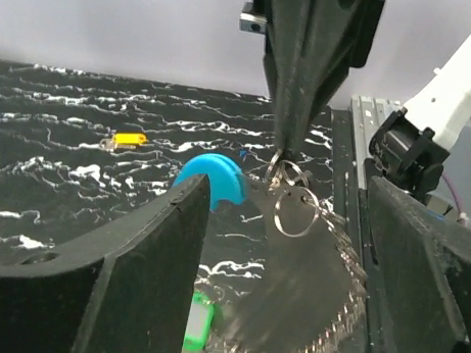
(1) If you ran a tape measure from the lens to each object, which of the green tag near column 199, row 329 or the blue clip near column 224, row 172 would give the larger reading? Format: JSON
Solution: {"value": "the green tag"}
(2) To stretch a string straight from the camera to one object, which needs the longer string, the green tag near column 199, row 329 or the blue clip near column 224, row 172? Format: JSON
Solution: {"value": "the green tag"}
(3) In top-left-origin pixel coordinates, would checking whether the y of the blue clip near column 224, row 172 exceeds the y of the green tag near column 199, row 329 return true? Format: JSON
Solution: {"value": "no"}
